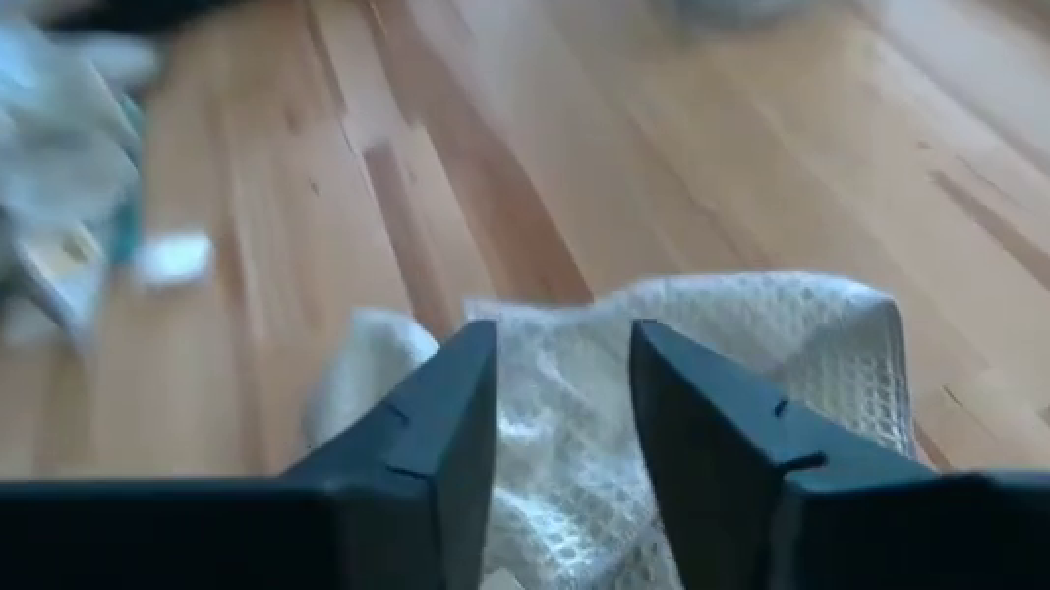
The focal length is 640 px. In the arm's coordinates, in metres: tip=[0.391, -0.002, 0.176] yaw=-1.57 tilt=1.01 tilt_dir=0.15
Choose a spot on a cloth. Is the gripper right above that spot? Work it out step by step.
Cloth: at (811, 339)
Going straight down, the gripper lands at: (634, 527)
Offset right in the picture ~ 0.075 m
Offset up in the picture ~ 0.067 m
Picture right, in the arm's axes = (cos(yaw), sin(yaw)) = (cos(-1.57), sin(-1.57)) = (0.001, -1.000)
Picture up, in the arm's axes = (-sin(yaw), cos(yaw)) = (1.000, 0.001)
Move = offset right * picture right + offset up * picture up = 0.075 * (0.001, -1.000) + 0.067 * (1.000, 0.001) = (0.067, -0.075) m
Target = tip + move = (0.391, -0.002) + (0.067, -0.075) = (0.458, -0.077) m
Length of the move = sqrt(0.067**2 + (-0.075)**2) = 0.101 m
Lined up (within 0.02 m)? 0.101 >= 0.02, so no
